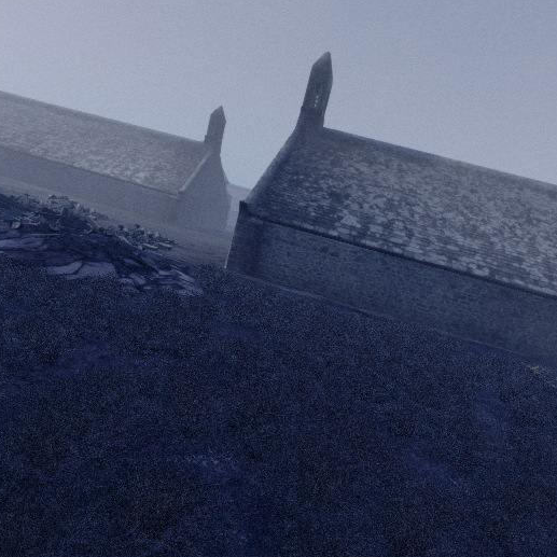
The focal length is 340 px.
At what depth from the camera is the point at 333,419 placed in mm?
4411

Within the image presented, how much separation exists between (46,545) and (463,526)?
3.40 meters

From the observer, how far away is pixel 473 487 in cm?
410

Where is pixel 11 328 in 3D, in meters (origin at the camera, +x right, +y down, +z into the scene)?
(-3.63, 0.69, 4.90)

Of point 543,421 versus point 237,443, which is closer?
point 237,443

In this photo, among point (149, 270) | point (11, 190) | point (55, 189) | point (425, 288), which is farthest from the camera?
point (55, 189)

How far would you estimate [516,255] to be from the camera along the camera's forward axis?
1578 centimetres

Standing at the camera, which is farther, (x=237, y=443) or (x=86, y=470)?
(x=237, y=443)

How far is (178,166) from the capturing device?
36.9 meters

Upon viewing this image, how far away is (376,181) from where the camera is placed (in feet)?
61.4

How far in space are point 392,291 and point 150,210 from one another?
2716 centimetres

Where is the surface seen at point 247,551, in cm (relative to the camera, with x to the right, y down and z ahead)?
(-26, 234, 285)

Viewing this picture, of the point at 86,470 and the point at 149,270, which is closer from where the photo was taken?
the point at 86,470

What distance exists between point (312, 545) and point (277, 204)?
15466 millimetres

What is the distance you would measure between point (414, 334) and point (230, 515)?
31.6ft

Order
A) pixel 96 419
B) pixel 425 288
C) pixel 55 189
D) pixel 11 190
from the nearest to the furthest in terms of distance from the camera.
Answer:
pixel 96 419 → pixel 425 288 → pixel 11 190 → pixel 55 189

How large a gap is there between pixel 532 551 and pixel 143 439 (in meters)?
4.18

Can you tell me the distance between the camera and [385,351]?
9.17 metres

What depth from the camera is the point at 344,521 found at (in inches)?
118

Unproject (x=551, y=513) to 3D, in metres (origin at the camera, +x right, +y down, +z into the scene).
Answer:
(3.14, 2.71, 3.65)

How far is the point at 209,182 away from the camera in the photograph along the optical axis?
131 feet

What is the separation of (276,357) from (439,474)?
333 cm

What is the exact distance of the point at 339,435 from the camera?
13.2 feet
